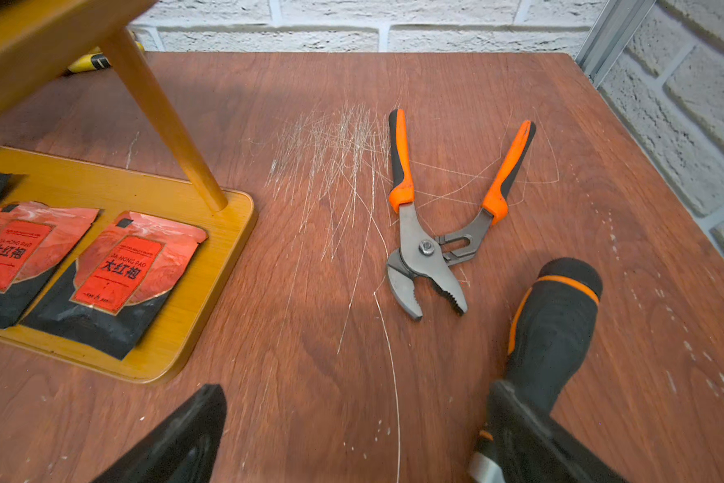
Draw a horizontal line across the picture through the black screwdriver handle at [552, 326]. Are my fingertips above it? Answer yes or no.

no

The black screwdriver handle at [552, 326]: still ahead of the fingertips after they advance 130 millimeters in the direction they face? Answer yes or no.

no

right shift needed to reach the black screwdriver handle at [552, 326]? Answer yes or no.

yes

